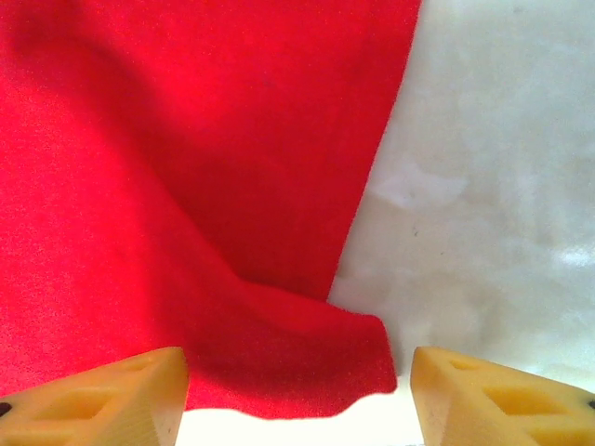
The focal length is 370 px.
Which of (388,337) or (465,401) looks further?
(388,337)

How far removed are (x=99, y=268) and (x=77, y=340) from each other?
0.083ft

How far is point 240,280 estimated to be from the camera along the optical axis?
9.7 cm

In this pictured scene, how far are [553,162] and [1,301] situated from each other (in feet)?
0.50

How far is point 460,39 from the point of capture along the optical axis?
7.9 centimetres

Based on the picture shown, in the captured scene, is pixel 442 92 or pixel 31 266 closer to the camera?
pixel 442 92

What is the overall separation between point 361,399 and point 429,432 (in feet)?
0.08

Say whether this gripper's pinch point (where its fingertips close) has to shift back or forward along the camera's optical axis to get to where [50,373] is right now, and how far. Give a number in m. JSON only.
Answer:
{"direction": "forward", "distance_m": 0.018}

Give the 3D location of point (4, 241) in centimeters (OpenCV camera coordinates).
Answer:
(-8.2, 0.4, 10.1)

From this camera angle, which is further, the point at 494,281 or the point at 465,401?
the point at 494,281

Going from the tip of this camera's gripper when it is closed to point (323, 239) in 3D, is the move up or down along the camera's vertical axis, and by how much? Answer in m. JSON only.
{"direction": "up", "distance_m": 0.032}

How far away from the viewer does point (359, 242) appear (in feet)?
0.30

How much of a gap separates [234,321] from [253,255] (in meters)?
0.02

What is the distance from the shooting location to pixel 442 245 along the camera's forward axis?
3.59 inches

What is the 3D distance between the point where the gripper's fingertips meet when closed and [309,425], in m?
0.03

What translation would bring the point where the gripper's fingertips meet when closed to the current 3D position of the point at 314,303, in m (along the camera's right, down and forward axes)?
(0.004, -0.015, 0.004)

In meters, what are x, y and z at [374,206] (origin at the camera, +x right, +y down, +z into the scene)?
(0.019, -0.005, 0.090)

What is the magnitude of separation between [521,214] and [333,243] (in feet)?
0.15

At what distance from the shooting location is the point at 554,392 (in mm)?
67

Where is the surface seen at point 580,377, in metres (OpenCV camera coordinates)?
(0.075, 0.040, 0.097)

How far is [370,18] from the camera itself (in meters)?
0.08

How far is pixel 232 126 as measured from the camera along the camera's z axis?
0.287 ft

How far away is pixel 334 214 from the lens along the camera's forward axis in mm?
90

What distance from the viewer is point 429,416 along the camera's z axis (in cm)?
8.4

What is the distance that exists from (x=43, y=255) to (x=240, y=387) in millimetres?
67
